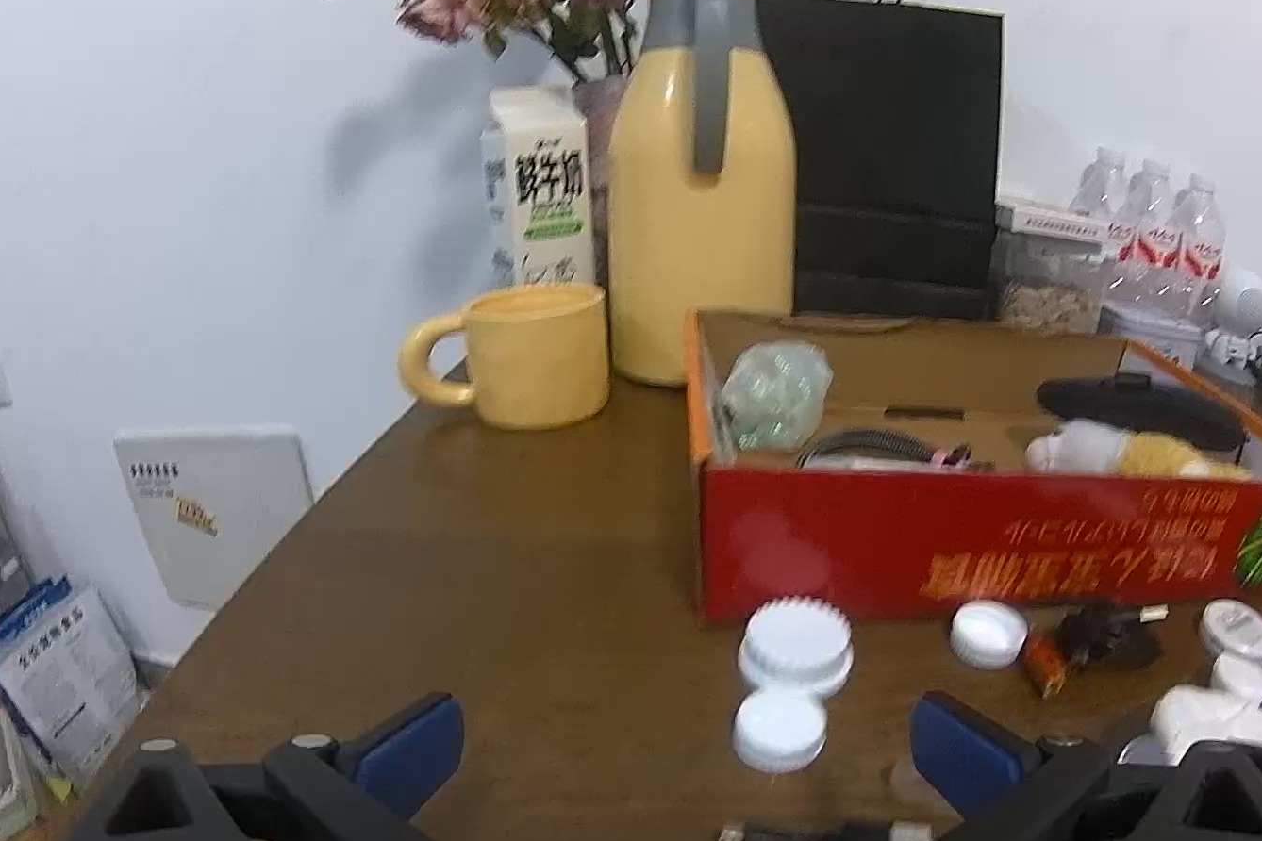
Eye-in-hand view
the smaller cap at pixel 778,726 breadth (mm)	29
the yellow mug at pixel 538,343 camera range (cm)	41.8
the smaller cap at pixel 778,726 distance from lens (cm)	21.7
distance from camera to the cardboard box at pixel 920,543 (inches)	9.9
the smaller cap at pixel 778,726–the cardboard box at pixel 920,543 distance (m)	0.088
